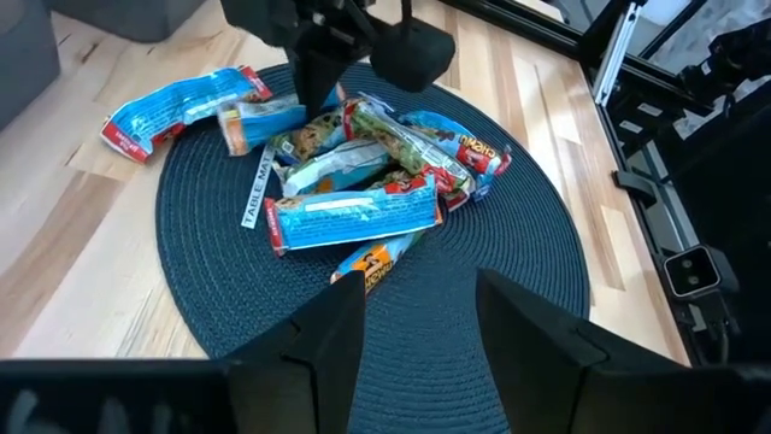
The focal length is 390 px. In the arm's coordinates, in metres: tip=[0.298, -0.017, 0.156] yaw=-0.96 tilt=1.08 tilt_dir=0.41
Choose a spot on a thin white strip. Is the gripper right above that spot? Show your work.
Thin white strip: pixel (269, 152)
Spot straight below the gripper: (311, 417)
Gap right in the picture ≈ -0.062 m
Gap up in the picture ≈ 0.189 m
Picture right, in the arm's axes = (cos(yaw), sin(yaw)) = (cos(-0.96), sin(-0.96)) = (0.574, -0.819)
Picture up, in the arm's axes = (-sin(yaw), cos(yaw)) = (0.819, 0.574)
Move = gap right * picture right + gap up * picture up = -0.062 * (0.574, -0.819) + 0.189 * (0.819, 0.574) = (0.119, 0.159) m
Target = tip + move = (0.298, -0.017) + (0.119, 0.159) = (0.417, 0.142) m
Length of the move = sqrt(0.119^2 + 0.159^2) = 0.199 m
Lined up (within 0.02 m)? 0.199 >= 0.02, so no
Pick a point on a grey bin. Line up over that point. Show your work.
Grey bin: pixel (28, 41)
Spot straight below the gripper: (311, 417)
Gap right in the picture ≈ -0.223 m
Gap up in the picture ≈ 0.195 m
Picture right, in the arm's axes = (cos(yaw), sin(yaw)) = (cos(-0.96), sin(-0.96)) = (0.574, -0.819)
Picture up, in the arm's axes = (-sin(yaw), cos(yaw)) = (0.819, 0.574)
Move = gap right * picture right + gap up * picture up = -0.223 * (0.574, -0.819) + 0.195 * (0.819, 0.574) = (0.032, 0.295) m
Target = tip + move = (0.298, -0.017) + (0.032, 0.295) = (0.330, 0.278) m
Length of the move = sqrt(0.032^2 + 0.295^2) = 0.297 m
Lined up before the move (within 0.02 m)? 0.297 >= 0.02, so no
